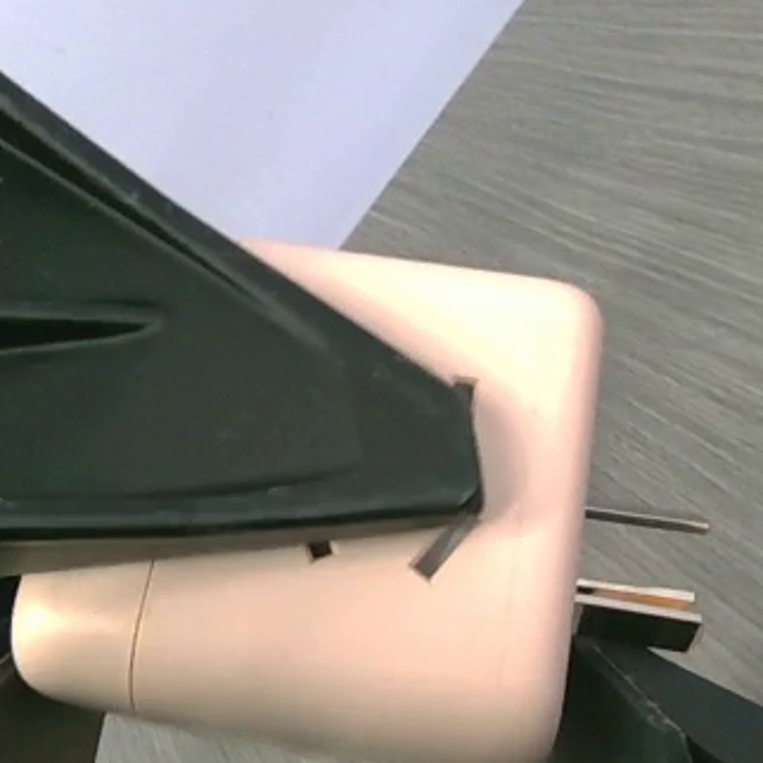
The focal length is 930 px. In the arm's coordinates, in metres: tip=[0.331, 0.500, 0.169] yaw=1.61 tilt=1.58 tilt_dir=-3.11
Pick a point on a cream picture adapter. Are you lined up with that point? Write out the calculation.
Cream picture adapter: at (406, 652)
Where the gripper would land if it went straight down: (310, 610)
Offset right in the image ≈ 0.040 m
Offset up in the image ≈ -0.036 m
Image right, in the arm's axes = (cos(yaw), sin(yaw)) = (cos(1.61), sin(1.61)) = (-0.039, 0.999)
Image up, in the arm's axes = (-sin(yaw), cos(yaw)) = (-0.999, -0.039)
Move = offset right × image right + offset up × image up = 0.040 × (-0.039, 0.999) + (-0.036) × (-0.999, -0.039) = (0.034, 0.041) m
Goal = tip + move = (0.331, 0.500) + (0.034, 0.041) = (0.365, 0.541) m
Distance to move = √(0.034² + 0.041²) = 0.053 m
Lined up (within 0.02 m)? 0.053 ≥ 0.02, so no
